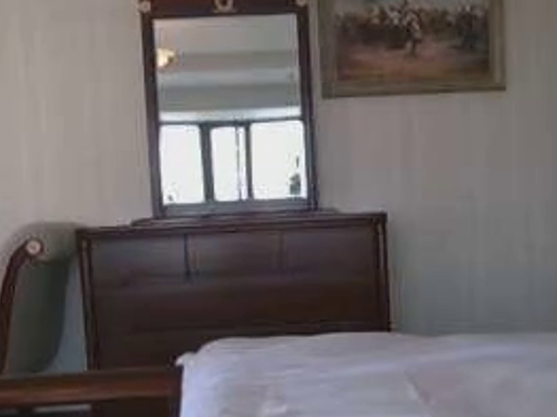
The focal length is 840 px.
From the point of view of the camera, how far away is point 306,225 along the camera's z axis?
10.206ft

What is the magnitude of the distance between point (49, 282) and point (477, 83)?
1.94 meters

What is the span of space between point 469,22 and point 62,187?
6.095 feet

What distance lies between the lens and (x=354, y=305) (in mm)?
3100

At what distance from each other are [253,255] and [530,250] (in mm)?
1292

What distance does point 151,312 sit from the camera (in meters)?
3.08

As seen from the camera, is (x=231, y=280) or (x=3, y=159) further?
(x=3, y=159)

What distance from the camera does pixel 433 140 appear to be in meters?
3.60

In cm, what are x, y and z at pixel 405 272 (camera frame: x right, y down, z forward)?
(55.1, 27.9, 358.5)

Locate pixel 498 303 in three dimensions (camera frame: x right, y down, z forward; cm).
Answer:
(96.3, 41.9, 358.6)

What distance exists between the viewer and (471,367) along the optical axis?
4.009ft

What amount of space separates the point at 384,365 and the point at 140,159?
2442mm

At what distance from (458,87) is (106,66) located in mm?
1485

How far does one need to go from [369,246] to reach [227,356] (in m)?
1.67

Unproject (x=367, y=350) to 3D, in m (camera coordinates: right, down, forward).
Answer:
(0.153, 0.245, 1.418)

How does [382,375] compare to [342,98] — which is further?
[342,98]

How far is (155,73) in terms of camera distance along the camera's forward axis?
3537 millimetres

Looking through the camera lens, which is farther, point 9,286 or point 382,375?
point 9,286

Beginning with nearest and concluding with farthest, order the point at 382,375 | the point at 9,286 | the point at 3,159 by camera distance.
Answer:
the point at 382,375 < the point at 9,286 < the point at 3,159

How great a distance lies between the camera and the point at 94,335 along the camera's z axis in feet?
10.11

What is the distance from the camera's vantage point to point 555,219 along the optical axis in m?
3.60

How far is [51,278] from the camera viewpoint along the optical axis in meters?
3.14

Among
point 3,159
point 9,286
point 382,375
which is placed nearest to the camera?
point 382,375
